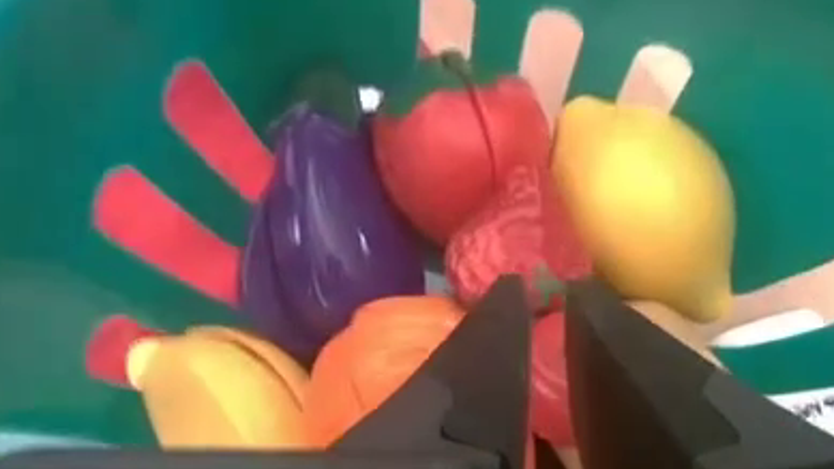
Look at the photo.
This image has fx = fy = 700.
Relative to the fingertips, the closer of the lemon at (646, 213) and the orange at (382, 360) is the orange.
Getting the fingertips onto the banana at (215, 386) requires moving 59 millimeters to the left, 21 millimeters down and 13 millimeters forward.
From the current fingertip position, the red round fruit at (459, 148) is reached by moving 14 millimeters to the left, 15 millimeters up and 47 millimeters forward.
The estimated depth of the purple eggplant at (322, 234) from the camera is 145 millimeters.
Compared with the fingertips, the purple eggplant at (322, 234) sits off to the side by 43 millimeters to the left.
